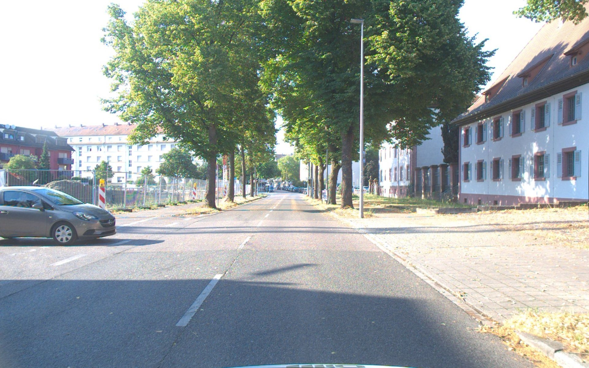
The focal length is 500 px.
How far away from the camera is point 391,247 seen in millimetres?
11492

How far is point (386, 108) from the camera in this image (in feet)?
93.5

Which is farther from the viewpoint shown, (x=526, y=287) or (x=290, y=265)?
(x=290, y=265)

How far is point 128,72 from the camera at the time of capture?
28086 millimetres

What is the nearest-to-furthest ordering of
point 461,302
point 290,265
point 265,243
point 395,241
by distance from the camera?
1. point 461,302
2. point 290,265
3. point 265,243
4. point 395,241

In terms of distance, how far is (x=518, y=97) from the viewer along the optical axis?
3282 centimetres

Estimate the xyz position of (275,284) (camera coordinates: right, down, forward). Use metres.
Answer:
(-0.35, 1.44, 7.19)

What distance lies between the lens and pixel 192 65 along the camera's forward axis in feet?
81.3

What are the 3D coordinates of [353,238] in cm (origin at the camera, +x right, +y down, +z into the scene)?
(146, 146, 1325)

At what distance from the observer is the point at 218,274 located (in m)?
7.99

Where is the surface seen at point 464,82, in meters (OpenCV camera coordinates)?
(7.92, -4.49, 23.74)

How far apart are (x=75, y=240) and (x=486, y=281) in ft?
33.3

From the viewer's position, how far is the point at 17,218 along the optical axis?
1275cm

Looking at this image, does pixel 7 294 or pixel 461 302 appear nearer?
pixel 461 302

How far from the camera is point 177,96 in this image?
3078cm

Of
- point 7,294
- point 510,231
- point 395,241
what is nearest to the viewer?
point 7,294

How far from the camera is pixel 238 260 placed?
9.34 metres

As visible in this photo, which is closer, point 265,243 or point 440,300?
point 440,300

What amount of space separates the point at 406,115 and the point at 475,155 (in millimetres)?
15498

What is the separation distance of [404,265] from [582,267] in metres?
2.94

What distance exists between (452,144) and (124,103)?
3056 cm

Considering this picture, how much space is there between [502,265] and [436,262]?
1.14m

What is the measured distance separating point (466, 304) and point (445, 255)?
4.05 metres
